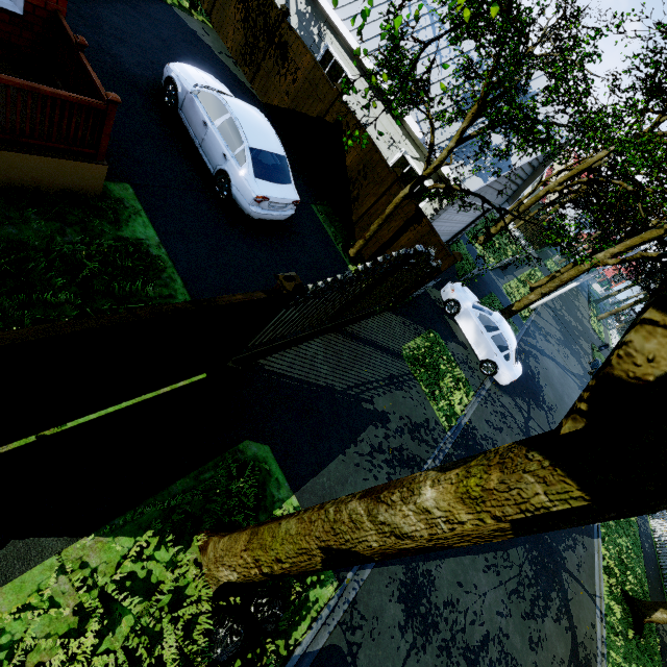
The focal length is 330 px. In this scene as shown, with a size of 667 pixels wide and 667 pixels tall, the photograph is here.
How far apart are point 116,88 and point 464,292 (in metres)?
12.4

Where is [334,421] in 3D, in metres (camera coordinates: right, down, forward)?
(0.01, 1.83, 6.91)

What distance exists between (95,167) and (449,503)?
21.7 feet

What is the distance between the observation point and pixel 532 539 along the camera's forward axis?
31.5ft

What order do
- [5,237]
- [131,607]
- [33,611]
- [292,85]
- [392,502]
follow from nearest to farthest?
[392,502], [33,611], [131,607], [5,237], [292,85]

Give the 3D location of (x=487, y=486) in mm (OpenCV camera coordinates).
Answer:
(830, 824, 1801)

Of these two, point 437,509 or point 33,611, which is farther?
point 33,611

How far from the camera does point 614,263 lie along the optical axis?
1369 cm

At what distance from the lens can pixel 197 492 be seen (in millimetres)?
4500

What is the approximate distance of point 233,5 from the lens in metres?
11.8

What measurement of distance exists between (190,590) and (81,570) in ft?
4.20

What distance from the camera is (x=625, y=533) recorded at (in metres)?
14.3

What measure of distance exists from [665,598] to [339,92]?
22.5m

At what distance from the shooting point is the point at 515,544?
8.98 metres

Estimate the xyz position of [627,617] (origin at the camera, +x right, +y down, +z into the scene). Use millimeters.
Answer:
(9552, 9214, 10820)

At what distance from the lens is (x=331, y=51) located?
39.3ft

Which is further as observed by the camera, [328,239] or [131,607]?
[328,239]

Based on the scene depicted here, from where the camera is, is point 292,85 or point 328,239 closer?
point 328,239

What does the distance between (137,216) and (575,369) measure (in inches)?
1114

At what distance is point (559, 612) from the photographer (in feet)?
28.7

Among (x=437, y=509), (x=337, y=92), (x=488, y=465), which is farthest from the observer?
(x=337, y=92)

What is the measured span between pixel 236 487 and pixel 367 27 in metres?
14.1

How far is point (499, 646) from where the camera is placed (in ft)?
22.6
